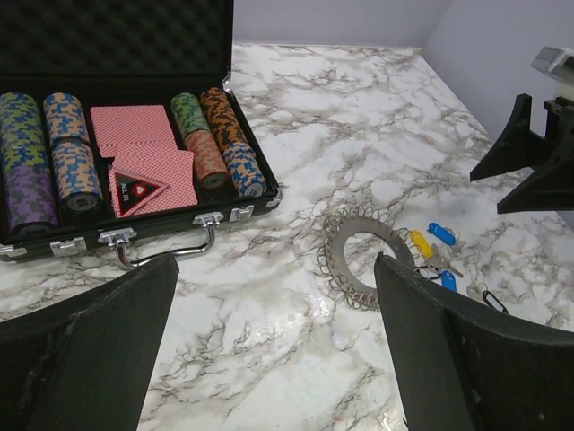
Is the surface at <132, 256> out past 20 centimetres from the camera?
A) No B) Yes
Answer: B) Yes
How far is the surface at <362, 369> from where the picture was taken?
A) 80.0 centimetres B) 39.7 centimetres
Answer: B) 39.7 centimetres
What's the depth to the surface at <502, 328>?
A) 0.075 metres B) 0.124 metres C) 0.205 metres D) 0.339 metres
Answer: A) 0.075 metres
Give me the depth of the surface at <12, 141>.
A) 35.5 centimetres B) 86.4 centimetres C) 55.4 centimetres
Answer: A) 35.5 centimetres
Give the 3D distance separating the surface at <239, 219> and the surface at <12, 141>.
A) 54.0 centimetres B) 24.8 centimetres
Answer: B) 24.8 centimetres
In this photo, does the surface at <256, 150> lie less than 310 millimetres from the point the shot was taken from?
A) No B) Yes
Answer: A) No
